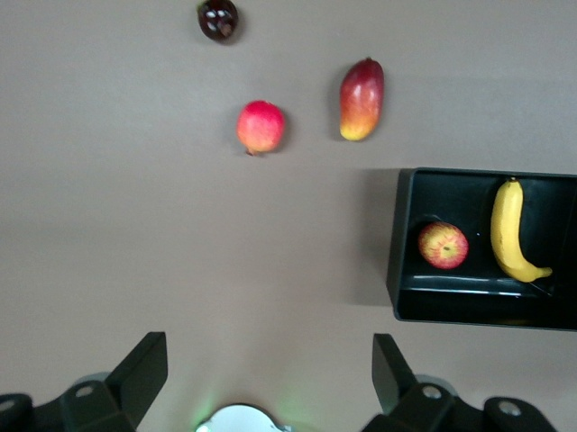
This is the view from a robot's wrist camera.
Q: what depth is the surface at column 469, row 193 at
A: roughly 23.6 inches
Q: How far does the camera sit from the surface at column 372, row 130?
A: roughly 23.0 inches
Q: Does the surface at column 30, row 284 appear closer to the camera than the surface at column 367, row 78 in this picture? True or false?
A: false
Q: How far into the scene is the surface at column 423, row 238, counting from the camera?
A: roughly 22.5 inches
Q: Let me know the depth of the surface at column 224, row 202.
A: roughly 24.5 inches
